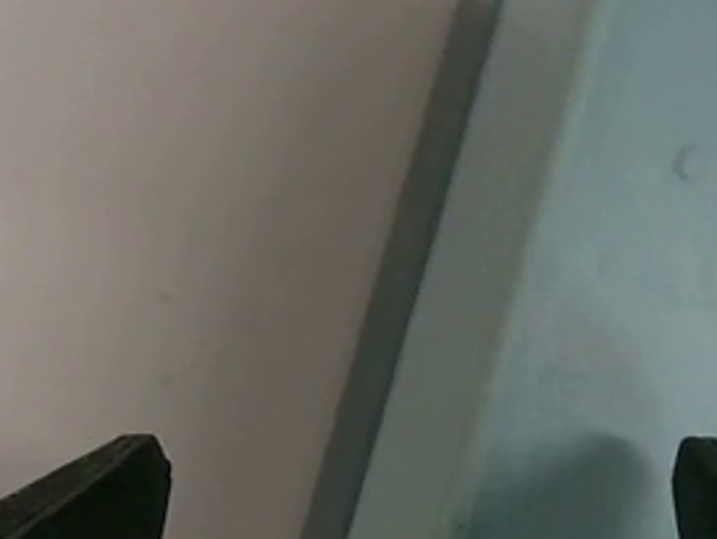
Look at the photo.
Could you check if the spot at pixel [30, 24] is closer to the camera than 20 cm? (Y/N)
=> N.
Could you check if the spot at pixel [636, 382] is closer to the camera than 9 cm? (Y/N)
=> N.
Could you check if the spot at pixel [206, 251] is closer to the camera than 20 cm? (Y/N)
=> N.
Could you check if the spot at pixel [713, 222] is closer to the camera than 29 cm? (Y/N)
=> Y.
